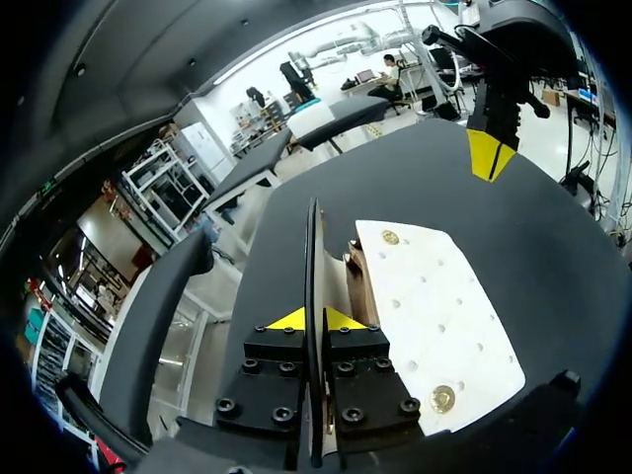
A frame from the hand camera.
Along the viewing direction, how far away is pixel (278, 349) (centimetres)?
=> The depth is 7.4 cm.
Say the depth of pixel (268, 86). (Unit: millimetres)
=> Maybe 4197 mm.
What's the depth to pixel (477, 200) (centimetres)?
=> Estimated at 27.3 cm.
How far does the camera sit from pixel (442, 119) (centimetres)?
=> The depth is 54.7 cm.
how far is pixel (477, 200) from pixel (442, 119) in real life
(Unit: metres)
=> My estimate is 0.470 m.
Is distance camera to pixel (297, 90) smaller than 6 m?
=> yes
